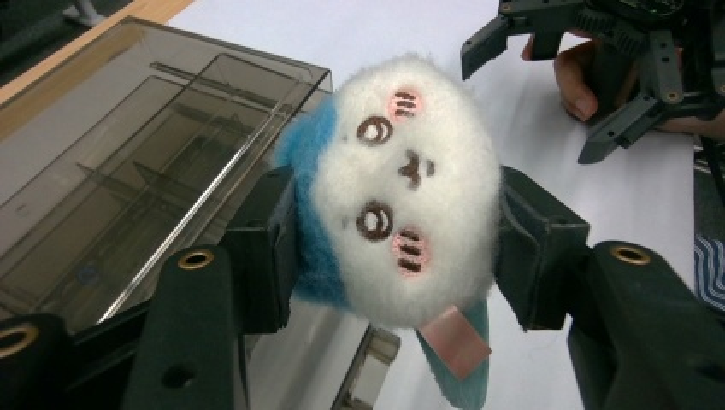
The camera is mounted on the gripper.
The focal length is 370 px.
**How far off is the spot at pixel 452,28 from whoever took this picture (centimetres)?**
Roughly 37.8 centimetres.

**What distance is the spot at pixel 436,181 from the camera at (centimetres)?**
Roughly 7.1 centimetres.

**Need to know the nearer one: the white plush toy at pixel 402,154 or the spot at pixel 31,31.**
The white plush toy at pixel 402,154.

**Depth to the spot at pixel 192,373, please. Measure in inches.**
Roughly 1.9 inches.

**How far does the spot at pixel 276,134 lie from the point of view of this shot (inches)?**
Roughly 6.4 inches.

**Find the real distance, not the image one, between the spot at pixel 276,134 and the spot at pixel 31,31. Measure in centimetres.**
Roughly 176.0 centimetres.

